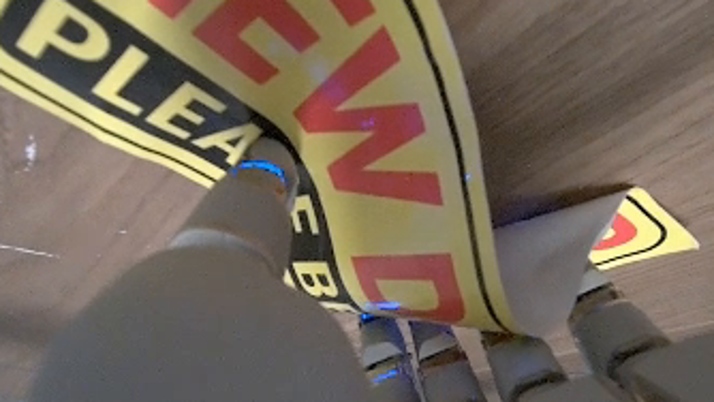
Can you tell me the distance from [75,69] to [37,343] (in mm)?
327

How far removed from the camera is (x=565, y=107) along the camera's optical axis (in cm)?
13.1

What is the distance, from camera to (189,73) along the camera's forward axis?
0.11 m

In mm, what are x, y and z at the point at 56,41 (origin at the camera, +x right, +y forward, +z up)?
(-62, 110, 29)

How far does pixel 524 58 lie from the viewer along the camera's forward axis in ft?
0.39

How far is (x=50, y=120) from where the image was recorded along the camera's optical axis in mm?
144

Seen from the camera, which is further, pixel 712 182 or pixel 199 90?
pixel 712 182

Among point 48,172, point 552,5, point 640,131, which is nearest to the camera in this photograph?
point 552,5

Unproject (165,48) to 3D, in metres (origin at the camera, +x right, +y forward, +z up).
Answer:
(-0.040, 0.109, 0.028)

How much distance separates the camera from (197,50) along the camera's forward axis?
0.356 feet

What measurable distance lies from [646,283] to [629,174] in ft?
0.35

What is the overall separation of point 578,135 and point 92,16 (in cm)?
12.3

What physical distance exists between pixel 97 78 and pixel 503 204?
0.13 metres

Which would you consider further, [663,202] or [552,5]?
[663,202]

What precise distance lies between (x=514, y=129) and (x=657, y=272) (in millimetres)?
139

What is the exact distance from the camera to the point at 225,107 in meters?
0.12

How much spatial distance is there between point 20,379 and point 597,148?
22.90 inches

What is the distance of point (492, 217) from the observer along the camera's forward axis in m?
0.18

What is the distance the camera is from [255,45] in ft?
0.35

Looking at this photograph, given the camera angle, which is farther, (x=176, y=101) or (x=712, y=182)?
(x=712, y=182)

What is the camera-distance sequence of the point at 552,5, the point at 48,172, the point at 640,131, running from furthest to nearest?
1. the point at 48,172
2. the point at 640,131
3. the point at 552,5

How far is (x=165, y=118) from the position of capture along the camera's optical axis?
12.5 centimetres

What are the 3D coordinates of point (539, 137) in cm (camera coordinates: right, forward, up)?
(5.4, 14.2, 1.6)
